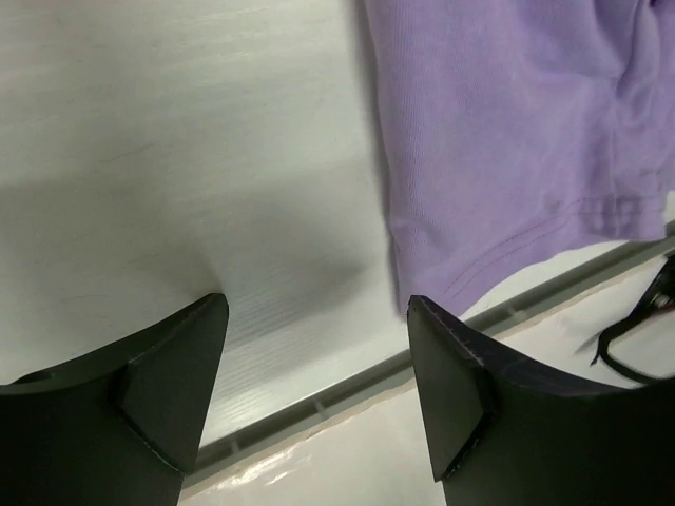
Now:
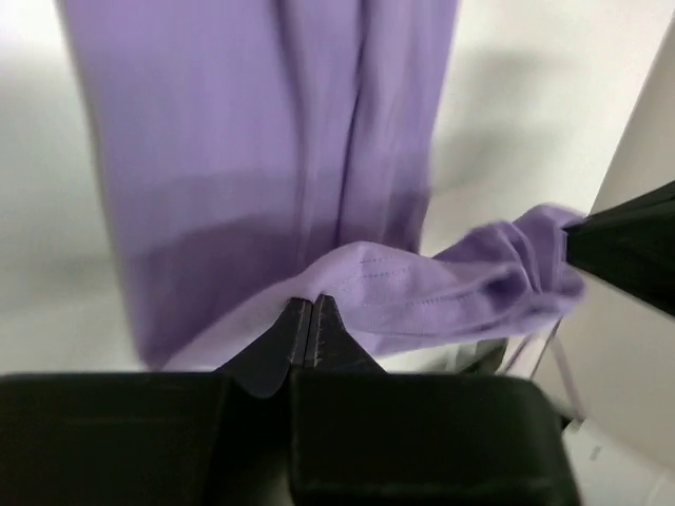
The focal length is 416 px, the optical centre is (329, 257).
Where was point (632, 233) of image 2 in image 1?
out of view
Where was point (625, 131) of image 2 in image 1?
out of view
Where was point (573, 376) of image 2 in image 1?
out of view
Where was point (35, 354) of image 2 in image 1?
out of view
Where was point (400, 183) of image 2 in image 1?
out of view
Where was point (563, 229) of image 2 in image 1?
out of view
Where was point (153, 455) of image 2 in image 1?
on the gripper
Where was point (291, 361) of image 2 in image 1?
on the gripper
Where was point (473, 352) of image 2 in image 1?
out of view
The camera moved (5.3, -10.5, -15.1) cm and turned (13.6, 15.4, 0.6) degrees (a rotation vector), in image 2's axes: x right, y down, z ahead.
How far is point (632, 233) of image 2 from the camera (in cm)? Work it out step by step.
In image 1: out of view, so can't triangulate
Depth ≈ 22.8 cm
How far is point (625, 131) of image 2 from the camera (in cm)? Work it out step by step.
In image 1: out of view, so can't triangulate
Depth ≈ 56.7 cm
